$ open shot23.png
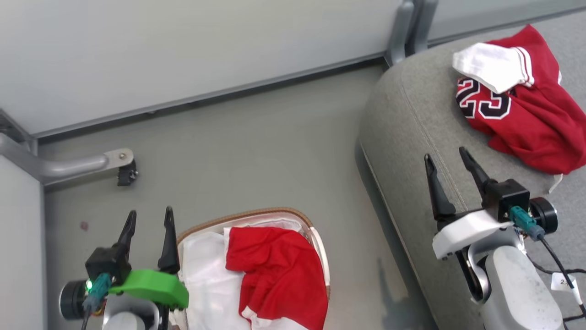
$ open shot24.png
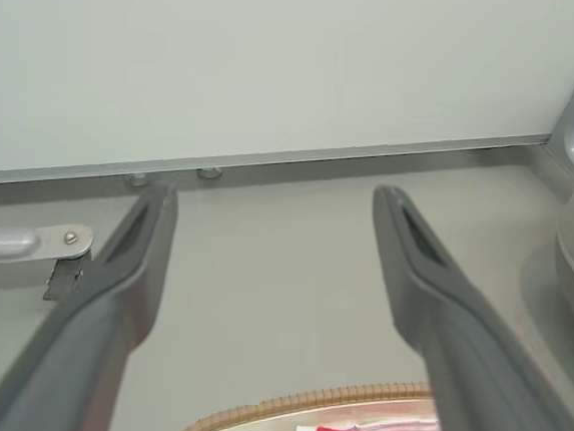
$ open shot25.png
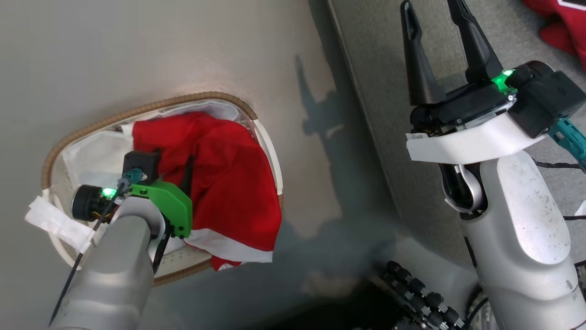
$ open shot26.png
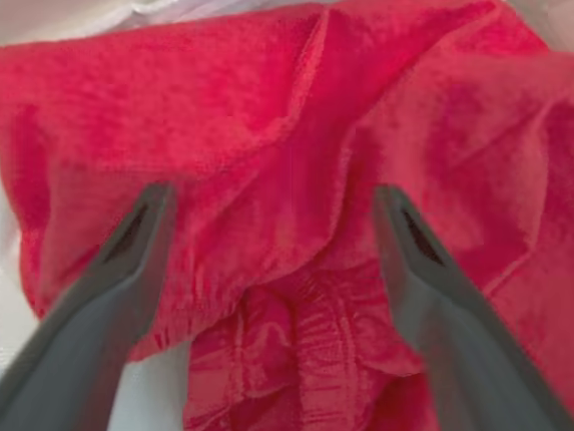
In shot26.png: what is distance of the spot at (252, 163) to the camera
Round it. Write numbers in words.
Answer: Twelve centimetres.
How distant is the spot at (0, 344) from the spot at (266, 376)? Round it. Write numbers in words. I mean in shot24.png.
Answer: Twenty-nine centimetres.
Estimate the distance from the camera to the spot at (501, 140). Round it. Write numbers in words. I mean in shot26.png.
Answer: Thirteen centimetres.
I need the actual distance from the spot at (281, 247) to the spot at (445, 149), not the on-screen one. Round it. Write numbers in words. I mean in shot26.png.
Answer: Five centimetres.
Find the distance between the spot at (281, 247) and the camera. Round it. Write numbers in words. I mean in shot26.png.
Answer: Thirteen centimetres.
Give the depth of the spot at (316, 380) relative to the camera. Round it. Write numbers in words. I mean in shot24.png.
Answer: Fifty-five centimetres.
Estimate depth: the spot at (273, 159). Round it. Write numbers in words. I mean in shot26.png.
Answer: Twelve centimetres.
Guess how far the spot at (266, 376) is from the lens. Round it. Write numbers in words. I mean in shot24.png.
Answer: Fifty-four centimetres.
